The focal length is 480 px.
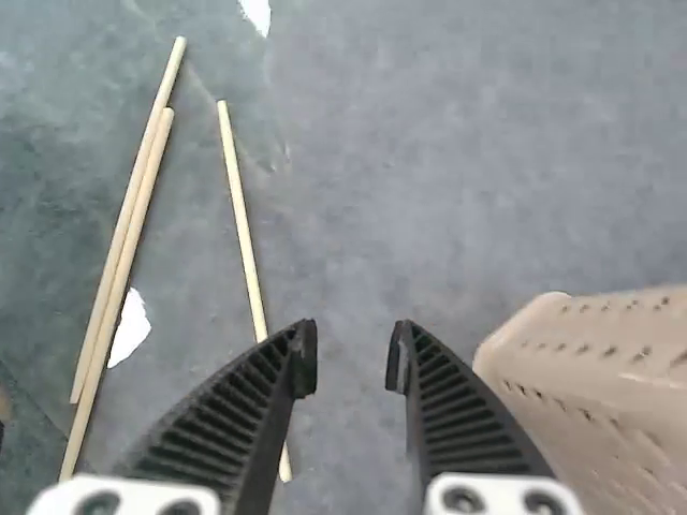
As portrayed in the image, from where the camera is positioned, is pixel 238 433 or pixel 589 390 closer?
pixel 238 433

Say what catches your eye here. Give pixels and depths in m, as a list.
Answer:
- single chopstick (245, 247): 0.252 m

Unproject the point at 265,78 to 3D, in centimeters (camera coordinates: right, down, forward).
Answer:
(-4.8, -9.9, 26.8)

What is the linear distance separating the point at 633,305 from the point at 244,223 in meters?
0.18

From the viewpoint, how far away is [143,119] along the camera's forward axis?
10.20 inches

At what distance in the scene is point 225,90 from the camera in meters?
0.27

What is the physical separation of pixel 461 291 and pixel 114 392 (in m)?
0.18

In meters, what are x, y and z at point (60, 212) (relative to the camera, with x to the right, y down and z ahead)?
(-0.149, -0.023, 0.248)

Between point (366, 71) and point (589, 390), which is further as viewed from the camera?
point (366, 71)

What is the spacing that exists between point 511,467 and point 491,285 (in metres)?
0.19

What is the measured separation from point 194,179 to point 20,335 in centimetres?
11.3

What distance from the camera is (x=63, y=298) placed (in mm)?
241

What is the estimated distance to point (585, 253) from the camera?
26.9cm

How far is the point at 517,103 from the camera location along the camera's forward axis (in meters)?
0.28

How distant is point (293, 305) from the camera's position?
0.824 ft

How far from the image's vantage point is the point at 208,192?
0.26 meters

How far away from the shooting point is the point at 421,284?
0.26m

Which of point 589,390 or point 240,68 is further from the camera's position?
point 240,68
